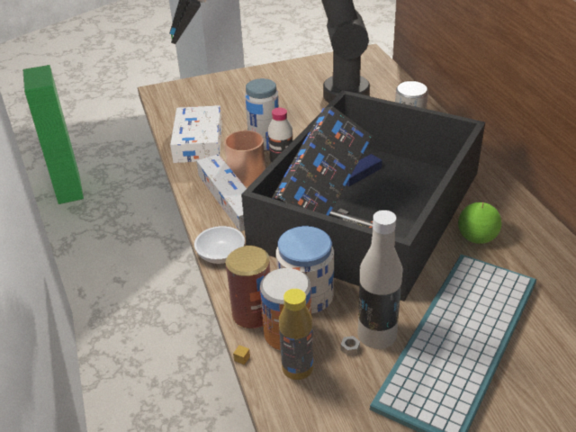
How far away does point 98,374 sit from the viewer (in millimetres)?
1934

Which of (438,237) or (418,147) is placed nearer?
(438,237)

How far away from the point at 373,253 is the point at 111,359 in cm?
123.1

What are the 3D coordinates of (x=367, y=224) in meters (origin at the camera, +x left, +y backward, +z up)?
(-0.135, -1.192, -0.015)

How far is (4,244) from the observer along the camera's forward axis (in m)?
1.219

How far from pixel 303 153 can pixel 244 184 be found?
0.258 m

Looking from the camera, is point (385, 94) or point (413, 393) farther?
point (385, 94)

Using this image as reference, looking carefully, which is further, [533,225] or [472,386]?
[533,225]

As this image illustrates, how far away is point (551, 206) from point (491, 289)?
14.16 inches

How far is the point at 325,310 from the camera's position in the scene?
44.49 inches

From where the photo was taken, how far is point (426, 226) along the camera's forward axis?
1.127 m

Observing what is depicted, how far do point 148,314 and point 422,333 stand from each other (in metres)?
1.223

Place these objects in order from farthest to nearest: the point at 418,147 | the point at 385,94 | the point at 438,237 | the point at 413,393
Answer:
the point at 385,94 > the point at 418,147 > the point at 438,237 > the point at 413,393

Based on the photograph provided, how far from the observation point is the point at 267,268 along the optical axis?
41.18 inches

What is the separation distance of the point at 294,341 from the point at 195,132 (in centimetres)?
65.2

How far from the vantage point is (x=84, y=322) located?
2.090 meters

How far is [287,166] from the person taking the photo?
128.6cm

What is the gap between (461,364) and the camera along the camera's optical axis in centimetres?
101.6

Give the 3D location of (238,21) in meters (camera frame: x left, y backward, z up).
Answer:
(0.151, -2.167, 0.601)

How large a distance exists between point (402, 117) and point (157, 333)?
1.038 meters

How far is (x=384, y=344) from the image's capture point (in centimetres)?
105.7

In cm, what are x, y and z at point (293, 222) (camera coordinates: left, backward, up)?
(-1.0, -115.9, -1.1)

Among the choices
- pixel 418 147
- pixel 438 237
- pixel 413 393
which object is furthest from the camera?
pixel 418 147
